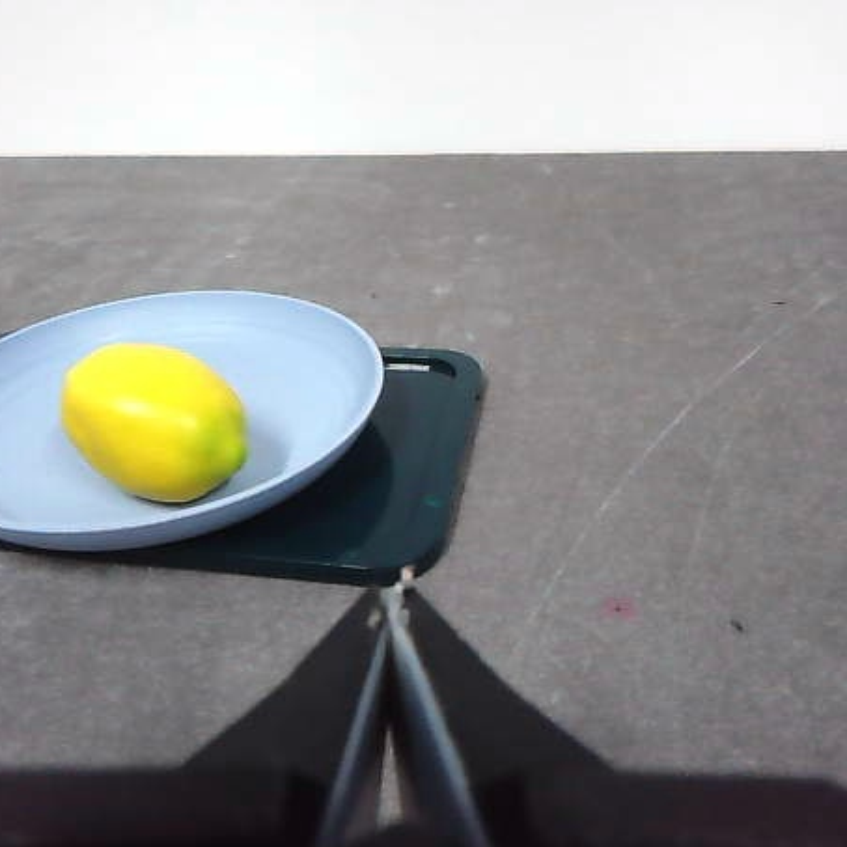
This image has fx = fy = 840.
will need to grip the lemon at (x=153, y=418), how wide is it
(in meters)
approx. 0.070 meters
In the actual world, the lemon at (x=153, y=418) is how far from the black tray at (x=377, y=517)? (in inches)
approx. 3.6 inches
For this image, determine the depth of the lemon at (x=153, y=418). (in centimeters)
approx. 30.7 centimeters
